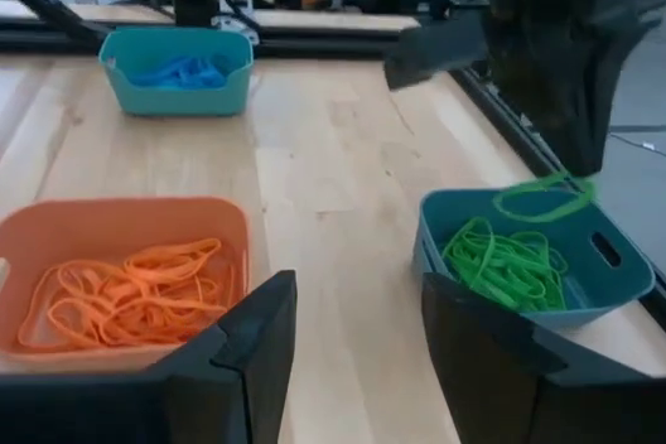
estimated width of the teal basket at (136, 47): 141 mm
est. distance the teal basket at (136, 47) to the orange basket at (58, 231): 277 mm
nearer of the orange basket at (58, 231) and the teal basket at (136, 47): the orange basket
